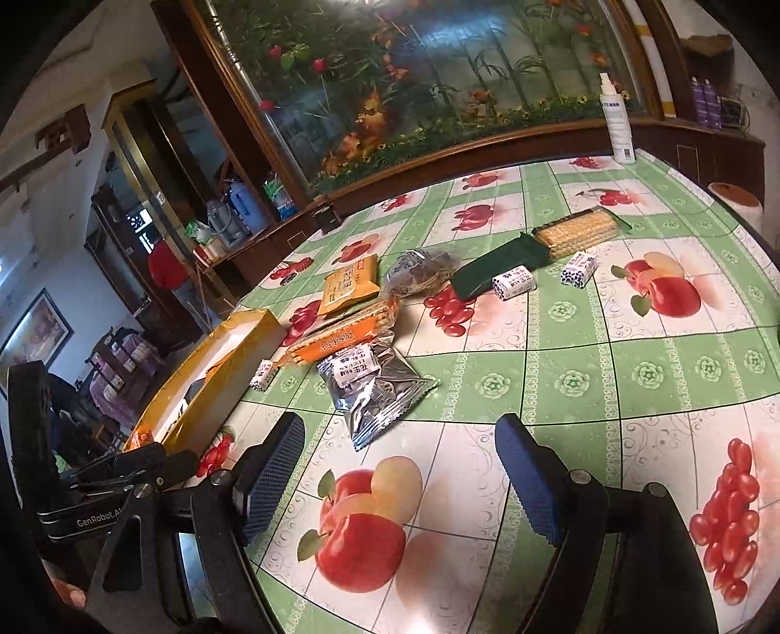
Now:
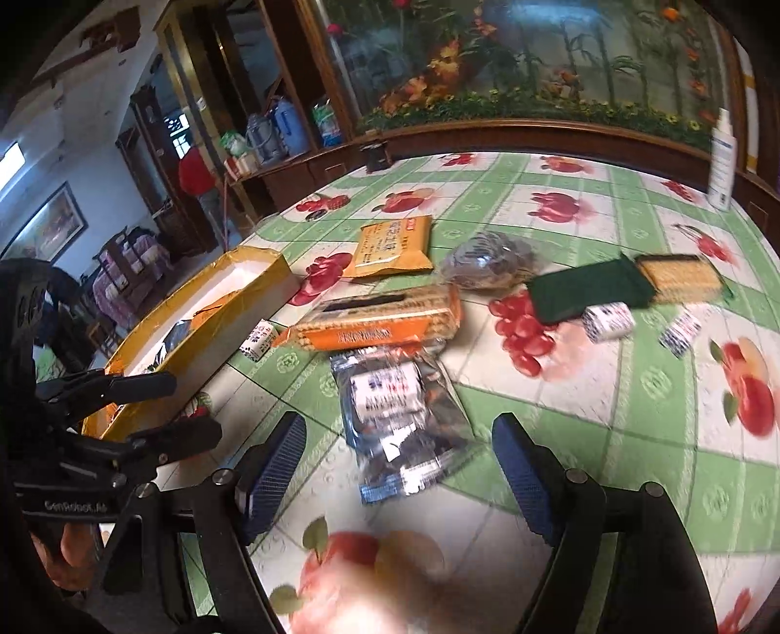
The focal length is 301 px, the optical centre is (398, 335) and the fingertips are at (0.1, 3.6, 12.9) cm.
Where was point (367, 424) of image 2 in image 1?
[346, 389]
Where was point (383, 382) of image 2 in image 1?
[349, 357]
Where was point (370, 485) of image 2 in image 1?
[357, 434]
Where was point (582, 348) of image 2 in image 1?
[496, 307]
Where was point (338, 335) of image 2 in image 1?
[319, 347]
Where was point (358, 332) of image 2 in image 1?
[332, 340]
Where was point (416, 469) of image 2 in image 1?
[384, 409]
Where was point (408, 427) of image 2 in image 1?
[372, 381]
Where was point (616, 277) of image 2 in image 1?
[516, 250]
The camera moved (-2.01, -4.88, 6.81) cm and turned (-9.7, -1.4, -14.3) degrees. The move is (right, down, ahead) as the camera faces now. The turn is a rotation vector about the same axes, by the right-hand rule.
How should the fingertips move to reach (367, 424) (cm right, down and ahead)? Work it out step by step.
In image 1: (346, 389)
Lens distortion: small
With the camera's turn undone = (346, 389) rotated by (9.7, 1.4, 14.3) degrees = (349, 325)
Disparity in y = 325 - 424 = -99 px
Pixels from centre = 325 - 335 = -10 px
Depth = (focal length · move down - pixels from centre · move ahead) / disparity = (301 · (-4.88) - (-10) · 6.81) / (-99) = (-1468.88 - (-68.1)) / (-99) = -1400.78 / (-99) = 14.1 cm
Right of the camera = (x - centre x) · depth / focal length = (367 - 398) · 14.1 / 301 = -1.5 cm
Down from the camera = (y - centre y) · depth / focal length = (424 - 335) · 14.1 / 301 = 4.2 cm
Offset = (right, down, depth) - fingertips = (-1.5, 4.2, 14.1) - (0.1, 3.6, 12.9) = (-1.6, 0.6, 1.2) cm
Between the fingers? maybe
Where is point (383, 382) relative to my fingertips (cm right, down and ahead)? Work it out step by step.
In image 1: (349, 357)
Lens distortion: small
With the camera's turn undone = (349, 357) rotated by (9.7, 1.4, 14.3) degrees = (359, 295)
Disparity in y = 295 - 382 = -87 px
Pixels from centre = 295 - 335 = -40 px
Depth = (focal length · move down - pixels from centre · move ahead) / disparity = (301 · (-4.88) - (-40) · 6.81) / (-87) = (-1468.88 - (-272.4)) / (-87) = -1196.48 / (-87) = 13.8 cm
Right of the camera = (x - centre x) · depth / focal length = (383 - 398) · 13.8 / 301 = -0.7 cm
Down from the camera = (y - centre y) · depth / focal length = (382 - 335) · 13.8 / 301 = 2.2 cm
Offset = (right, down, depth) - fingertips = (-0.7, 2.2, 13.8) - (0.1, 3.6, 12.9) = (-0.8, -1.4, 0.9) cm
Between the fingers? maybe
